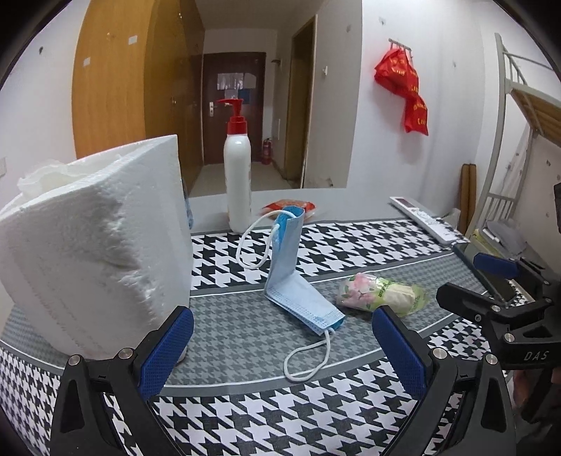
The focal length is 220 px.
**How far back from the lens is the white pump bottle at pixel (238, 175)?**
The white pump bottle at pixel (238, 175) is at a depth of 275 mm.

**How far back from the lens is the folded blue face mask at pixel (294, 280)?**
The folded blue face mask at pixel (294, 280) is at a depth of 237 mm.

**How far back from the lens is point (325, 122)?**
Point (325, 122) is at a depth of 1478 mm.

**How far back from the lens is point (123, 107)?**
Point (123, 107) is at a depth of 813 mm.

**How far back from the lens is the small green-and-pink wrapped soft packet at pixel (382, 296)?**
The small green-and-pink wrapped soft packet at pixel (382, 296) is at a depth of 189 mm.

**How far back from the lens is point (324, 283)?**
Point (324, 283) is at a depth of 249 mm.

